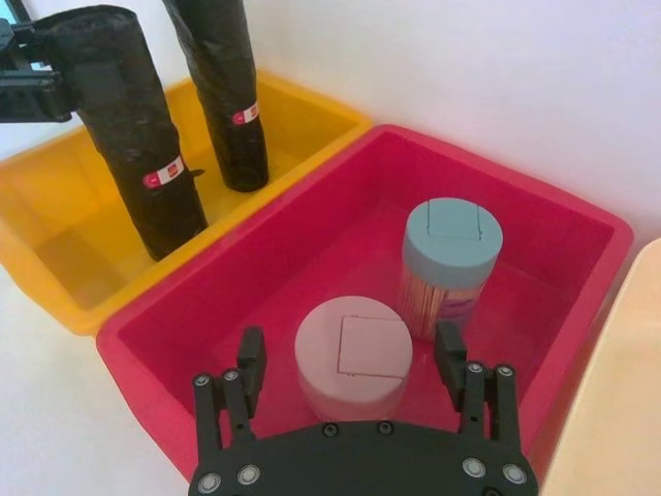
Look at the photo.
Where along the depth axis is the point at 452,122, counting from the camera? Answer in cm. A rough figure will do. 29
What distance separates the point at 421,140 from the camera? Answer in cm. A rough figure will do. 29
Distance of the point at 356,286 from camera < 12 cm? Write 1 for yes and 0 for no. 0
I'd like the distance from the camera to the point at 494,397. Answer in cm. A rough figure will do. 14
